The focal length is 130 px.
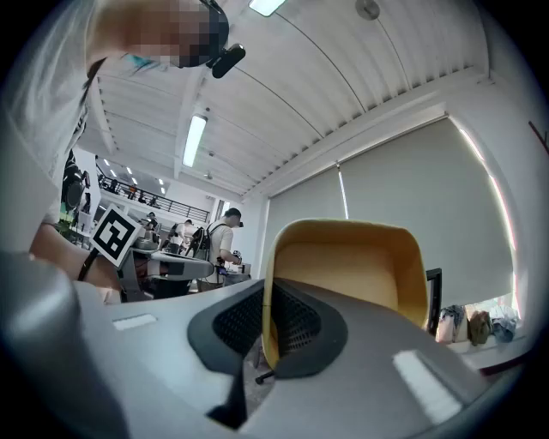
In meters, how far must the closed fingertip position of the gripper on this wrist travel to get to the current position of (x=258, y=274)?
2.58

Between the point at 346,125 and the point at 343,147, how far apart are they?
307 mm

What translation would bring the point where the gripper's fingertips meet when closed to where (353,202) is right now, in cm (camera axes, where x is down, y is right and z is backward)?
(-21.2, 102.0, -135.7)

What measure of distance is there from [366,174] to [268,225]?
1.98m

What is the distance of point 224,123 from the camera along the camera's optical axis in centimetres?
161.8

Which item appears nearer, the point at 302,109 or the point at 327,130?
the point at 302,109

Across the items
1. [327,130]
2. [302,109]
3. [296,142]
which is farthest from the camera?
[296,142]

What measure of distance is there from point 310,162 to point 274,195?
110.8cm

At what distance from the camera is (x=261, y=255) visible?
257.7 cm

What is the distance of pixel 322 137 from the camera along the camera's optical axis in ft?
5.70

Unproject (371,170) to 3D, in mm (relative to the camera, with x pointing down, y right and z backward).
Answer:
(-567, 1228, -1349)

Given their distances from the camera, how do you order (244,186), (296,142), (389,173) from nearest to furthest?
(389,173) → (296,142) → (244,186)

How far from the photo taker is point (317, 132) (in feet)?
5.47

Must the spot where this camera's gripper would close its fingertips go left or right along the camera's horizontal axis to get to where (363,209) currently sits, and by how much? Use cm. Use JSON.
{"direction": "right", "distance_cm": 107.4}

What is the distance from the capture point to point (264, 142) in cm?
194.4

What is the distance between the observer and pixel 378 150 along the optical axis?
129.0 centimetres

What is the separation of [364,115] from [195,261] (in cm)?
215.8

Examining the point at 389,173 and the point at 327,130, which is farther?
the point at 327,130

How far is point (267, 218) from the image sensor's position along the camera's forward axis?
2854 mm

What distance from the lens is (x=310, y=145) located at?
1910 millimetres

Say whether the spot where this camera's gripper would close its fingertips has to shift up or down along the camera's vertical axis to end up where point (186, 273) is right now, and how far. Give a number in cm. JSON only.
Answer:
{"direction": "down", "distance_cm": 2.6}

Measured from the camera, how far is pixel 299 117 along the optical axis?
1475 mm

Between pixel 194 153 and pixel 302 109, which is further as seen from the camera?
pixel 194 153

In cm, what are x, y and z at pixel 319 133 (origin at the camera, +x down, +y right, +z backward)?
(-121.7, 69.5, -167.7)

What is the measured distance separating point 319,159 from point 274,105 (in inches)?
39.58

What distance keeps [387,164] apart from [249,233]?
2728 millimetres

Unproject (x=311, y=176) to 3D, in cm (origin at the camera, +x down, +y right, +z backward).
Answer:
(-67.8, 67.6, -213.6)
